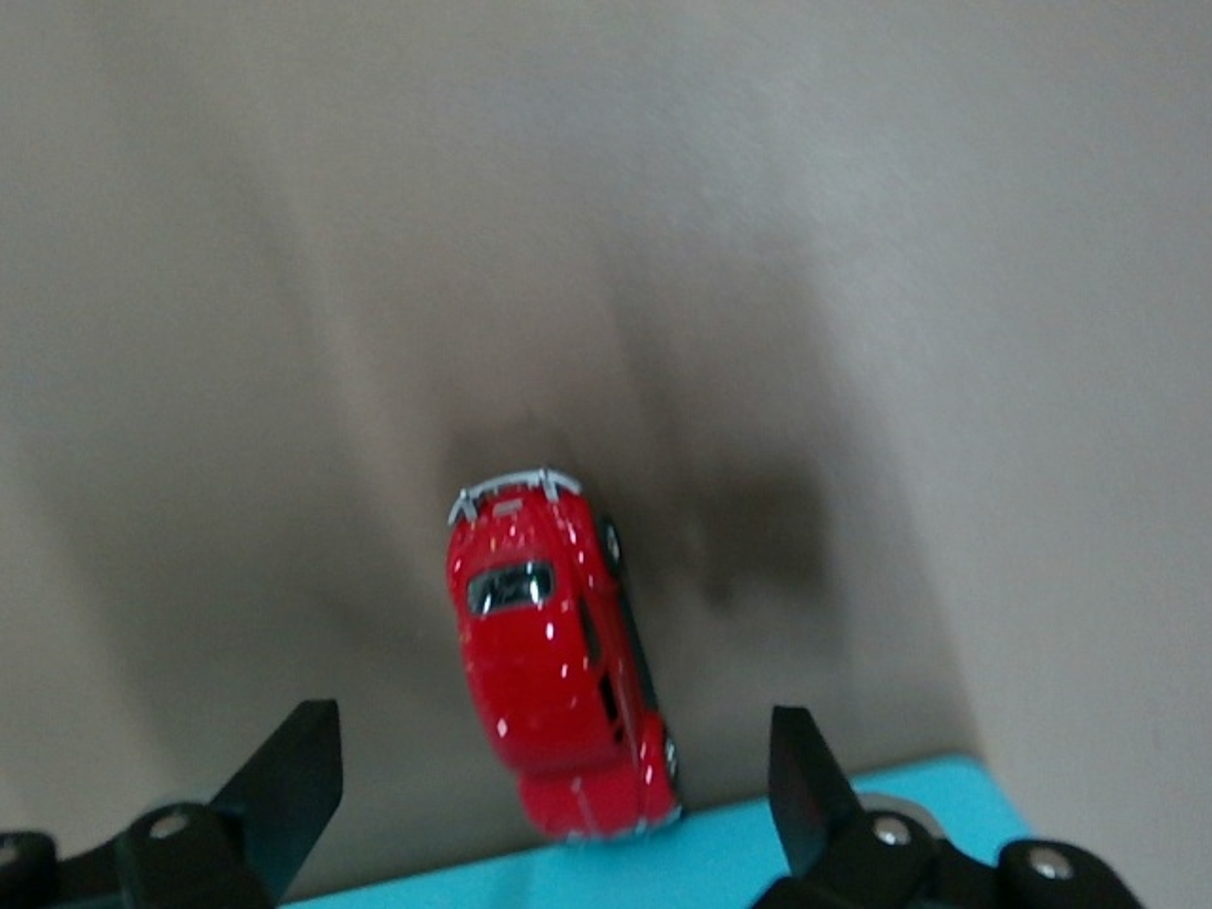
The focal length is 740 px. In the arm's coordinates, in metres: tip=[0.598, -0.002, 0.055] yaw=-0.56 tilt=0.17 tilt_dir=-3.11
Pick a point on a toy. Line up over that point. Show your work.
Toy: at (555, 663)
Where the gripper would land: (581, 670)
Offset right in the image ≈ -0.007 m
Offset up in the image ≈ 0.003 m
Image right, in the arm's axes = (cos(yaw), sin(yaw)) = (cos(-0.56), sin(-0.56)) = (0.847, -0.531)
Image up, in the arm's axes = (-sin(yaw), cos(yaw)) = (0.531, 0.847)
Move = offset right * image right + offset up * image up = -0.007 * (0.847, -0.531) + 0.003 * (0.531, 0.847) = (-0.004, 0.006) m
Target = tip + move = (0.598, -0.002) + (-0.004, 0.006) = (0.594, 0.004) m
Distance to move = sqrt((-0.004)^2 + 0.006^2) = 0.007 m
Lined up before the move (within 0.02 m)? 0.007 < 0.02, so yes
